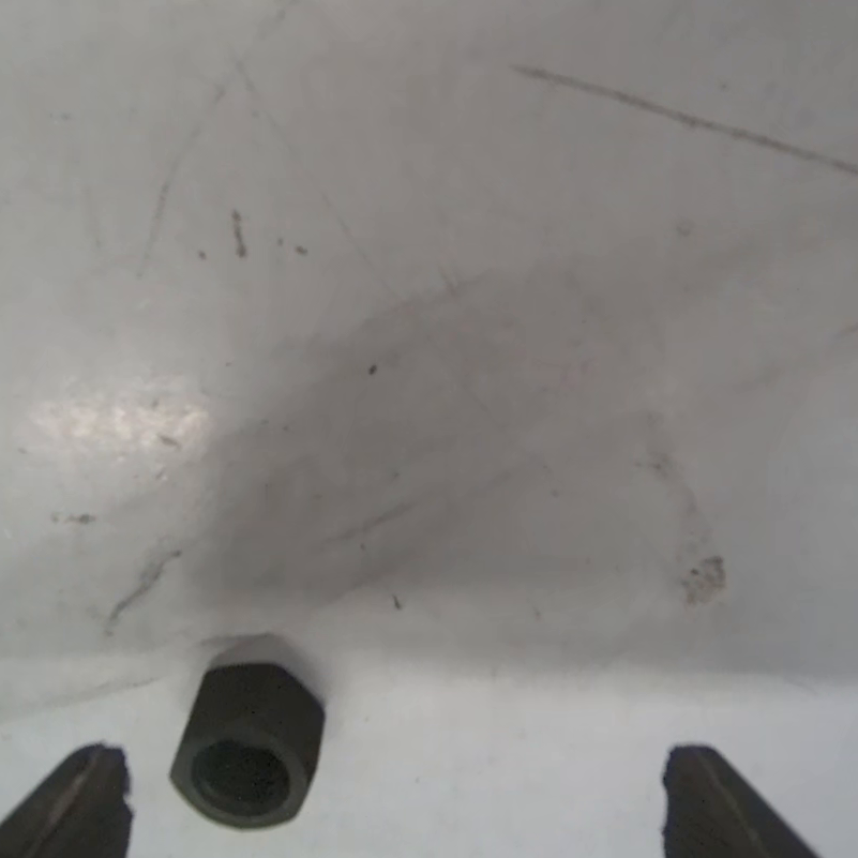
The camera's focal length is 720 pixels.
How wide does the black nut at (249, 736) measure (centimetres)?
roughly 2.0 centimetres
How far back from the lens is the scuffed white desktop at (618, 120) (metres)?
roughly 0.083 metres
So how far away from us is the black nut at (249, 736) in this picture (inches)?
roughly 4.1 inches
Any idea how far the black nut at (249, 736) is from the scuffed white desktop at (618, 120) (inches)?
roughly 3.6 inches
